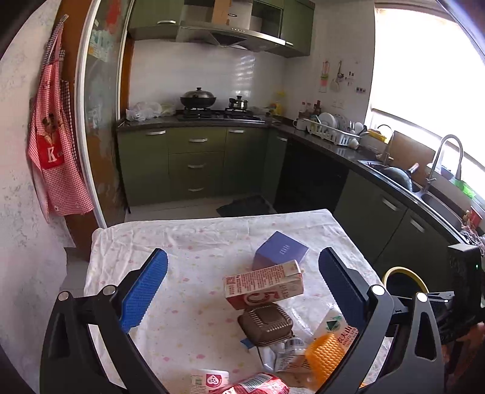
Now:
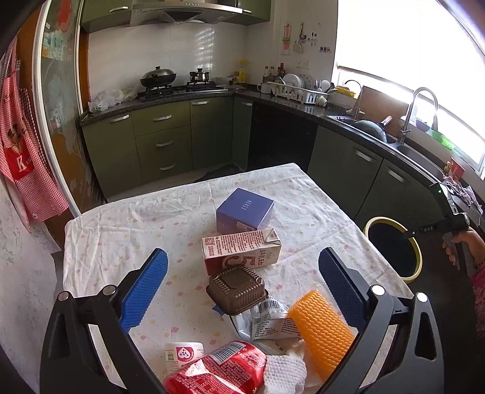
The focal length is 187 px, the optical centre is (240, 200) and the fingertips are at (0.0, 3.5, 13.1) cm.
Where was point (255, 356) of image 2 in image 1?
[280, 387]
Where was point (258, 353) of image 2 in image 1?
[282, 385]
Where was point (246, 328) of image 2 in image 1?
[271, 361]
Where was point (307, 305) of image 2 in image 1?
[324, 350]
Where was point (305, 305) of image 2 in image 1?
[322, 350]
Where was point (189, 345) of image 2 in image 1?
[217, 372]
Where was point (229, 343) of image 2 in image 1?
[256, 374]
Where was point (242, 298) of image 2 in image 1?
[273, 333]
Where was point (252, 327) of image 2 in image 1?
[276, 360]
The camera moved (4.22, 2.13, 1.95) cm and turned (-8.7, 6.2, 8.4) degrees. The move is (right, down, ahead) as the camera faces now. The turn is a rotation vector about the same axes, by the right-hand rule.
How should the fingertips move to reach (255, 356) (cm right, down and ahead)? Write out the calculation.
In image 1: (280, 387)
Lens distortion: too large to triangulate
Estimated depth ≈ 14.0 cm
Right of the camera ≈ 1.6 cm
Down from the camera ≈ 15.9 cm
Offset = (right, down, depth) − fingertips = (1.6, 15.9, 14.0) − (0.0, 3.5, 13.1) = (1.6, 12.4, 0.9) cm
Between the fingers? no
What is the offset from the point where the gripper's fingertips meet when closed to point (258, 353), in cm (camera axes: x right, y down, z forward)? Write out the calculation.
In image 1: (282, 385)
Lens distortion: too large to triangulate
Estimated depth ≈ 14.4 cm
Right of the camera ≈ 1.8 cm
Down from the camera ≈ 15.8 cm
Offset = (right, down, depth) − fingertips = (1.8, 15.8, 14.4) − (0.0, 3.5, 13.1) = (1.8, 12.3, 1.3) cm
Between the fingers? no
